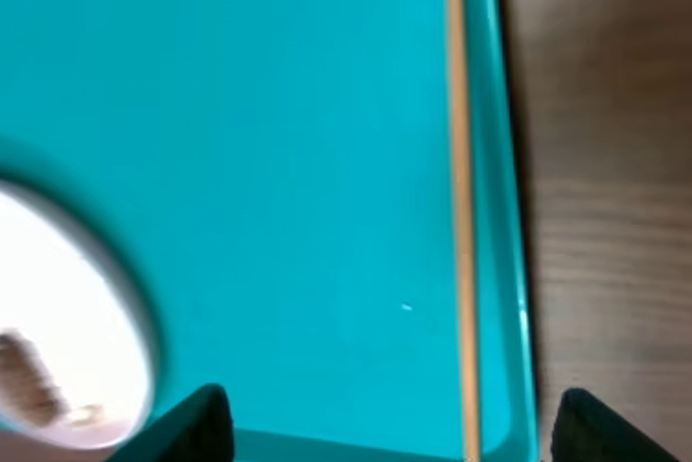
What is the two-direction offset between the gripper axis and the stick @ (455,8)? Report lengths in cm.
right 2.0; up 4.7
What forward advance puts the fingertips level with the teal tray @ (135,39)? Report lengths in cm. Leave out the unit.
17.6
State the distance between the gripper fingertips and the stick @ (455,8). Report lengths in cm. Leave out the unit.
14.2
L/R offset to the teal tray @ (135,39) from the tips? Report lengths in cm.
left 10.6
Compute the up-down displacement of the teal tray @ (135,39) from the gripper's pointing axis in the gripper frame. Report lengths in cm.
up 3.0
